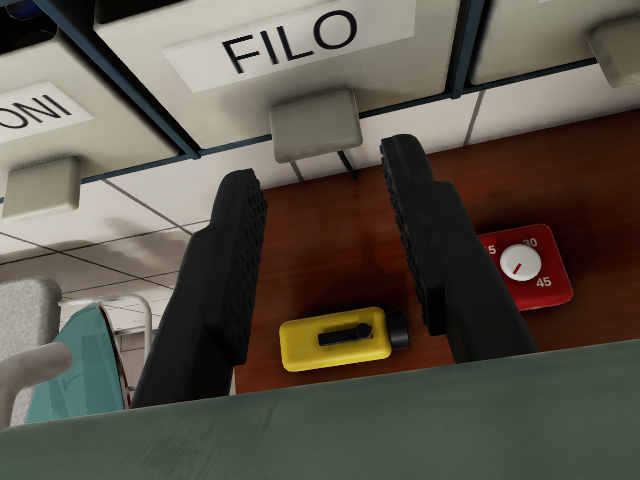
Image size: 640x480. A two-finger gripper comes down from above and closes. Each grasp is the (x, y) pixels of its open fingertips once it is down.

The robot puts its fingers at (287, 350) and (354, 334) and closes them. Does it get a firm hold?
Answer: No

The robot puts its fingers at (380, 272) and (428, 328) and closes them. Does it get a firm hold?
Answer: No

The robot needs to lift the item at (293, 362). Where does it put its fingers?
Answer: [[339, 304], [351, 375]]

